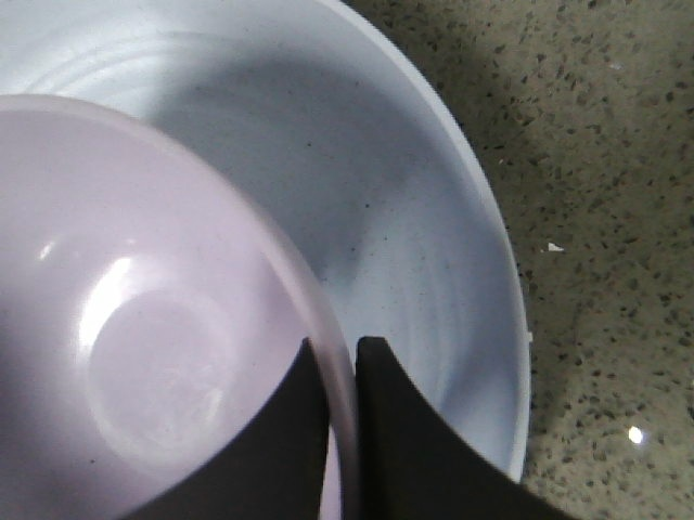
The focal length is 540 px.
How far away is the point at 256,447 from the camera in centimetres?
7.4

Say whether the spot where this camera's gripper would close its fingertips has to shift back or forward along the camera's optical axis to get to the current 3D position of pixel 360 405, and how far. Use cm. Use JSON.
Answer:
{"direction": "back", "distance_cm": 2.5}

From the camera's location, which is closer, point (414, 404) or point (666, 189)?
point (414, 404)

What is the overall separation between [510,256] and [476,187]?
0.059 ft

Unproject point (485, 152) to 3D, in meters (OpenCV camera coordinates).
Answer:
(0.040, -0.026, 0.156)

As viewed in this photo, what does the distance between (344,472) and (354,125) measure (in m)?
0.09

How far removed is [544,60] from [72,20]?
14.8cm

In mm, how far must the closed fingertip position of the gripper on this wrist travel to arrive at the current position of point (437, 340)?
33

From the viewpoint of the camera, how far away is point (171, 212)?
13.7 cm

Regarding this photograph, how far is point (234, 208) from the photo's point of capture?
0.11 m

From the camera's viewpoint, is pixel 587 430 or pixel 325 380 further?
pixel 587 430

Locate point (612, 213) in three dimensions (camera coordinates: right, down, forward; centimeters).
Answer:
(7.2, -0.8, 14.7)

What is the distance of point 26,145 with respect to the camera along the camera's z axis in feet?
0.40

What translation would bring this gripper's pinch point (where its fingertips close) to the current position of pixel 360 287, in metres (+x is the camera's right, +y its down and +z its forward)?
(0.004, -0.017, 0.035)

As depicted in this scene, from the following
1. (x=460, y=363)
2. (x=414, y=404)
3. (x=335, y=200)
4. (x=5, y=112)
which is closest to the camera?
(x=414, y=404)

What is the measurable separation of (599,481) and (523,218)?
0.07m

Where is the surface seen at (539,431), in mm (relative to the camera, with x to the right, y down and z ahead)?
(53, 52, 148)

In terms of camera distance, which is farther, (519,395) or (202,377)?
(202,377)

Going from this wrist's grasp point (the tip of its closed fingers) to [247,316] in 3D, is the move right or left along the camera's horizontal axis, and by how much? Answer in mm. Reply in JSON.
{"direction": "left", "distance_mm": 27}

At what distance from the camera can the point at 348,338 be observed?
0.16m

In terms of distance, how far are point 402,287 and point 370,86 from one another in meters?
0.06

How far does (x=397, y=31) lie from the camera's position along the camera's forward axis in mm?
164

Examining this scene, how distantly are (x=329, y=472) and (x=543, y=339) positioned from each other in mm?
72

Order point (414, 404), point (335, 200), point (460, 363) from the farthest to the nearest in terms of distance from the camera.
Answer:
point (335, 200) > point (460, 363) > point (414, 404)

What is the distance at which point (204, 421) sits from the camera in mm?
151

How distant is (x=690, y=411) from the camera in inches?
5.53

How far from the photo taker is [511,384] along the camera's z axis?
127 mm
